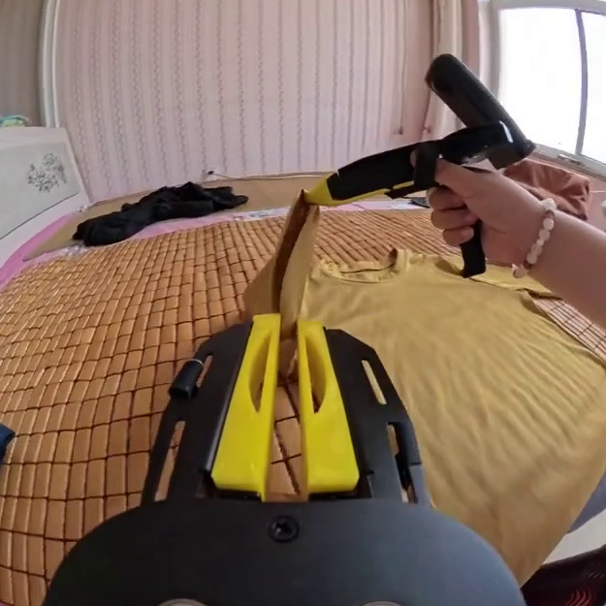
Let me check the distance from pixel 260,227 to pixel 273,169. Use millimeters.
Approx. 1413 mm
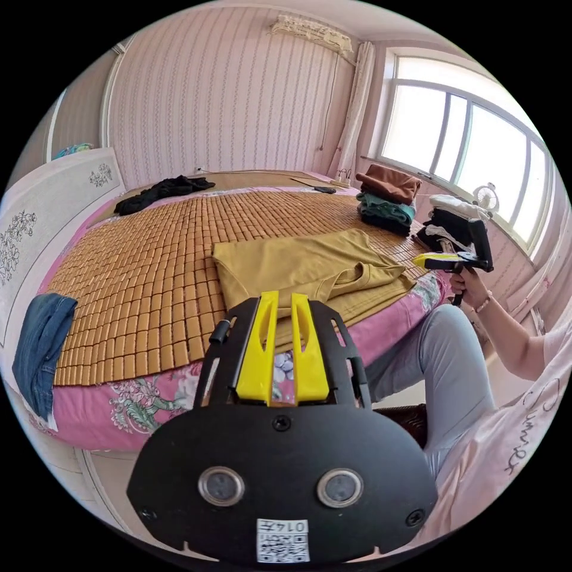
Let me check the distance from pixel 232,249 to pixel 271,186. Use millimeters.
Approx. 974 mm
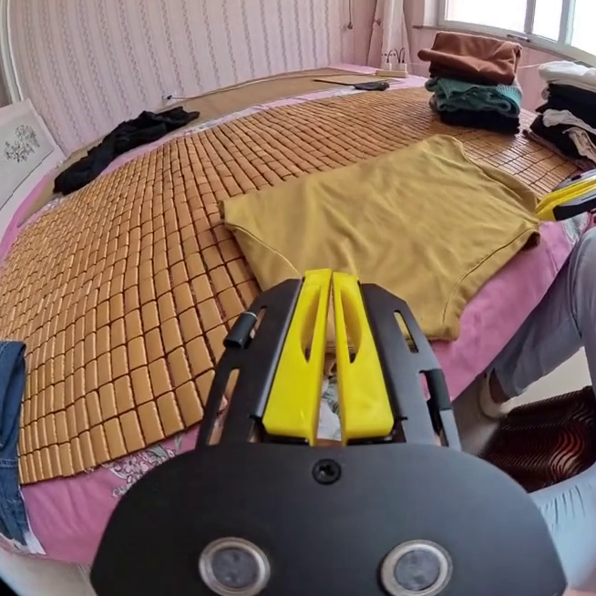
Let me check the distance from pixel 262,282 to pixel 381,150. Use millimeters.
Approx. 455 mm
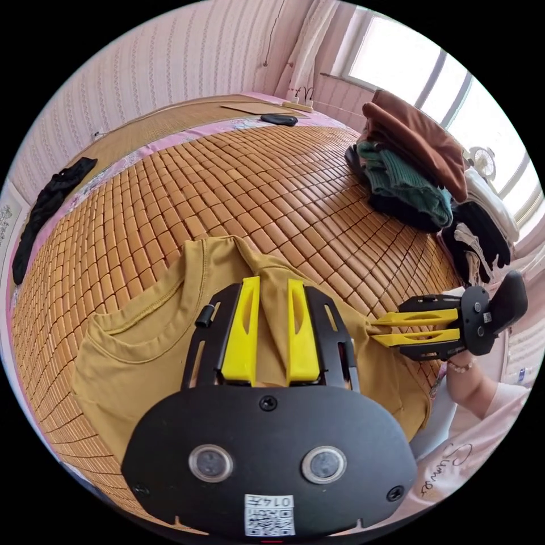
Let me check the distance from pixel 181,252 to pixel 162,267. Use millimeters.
Approx. 38 mm
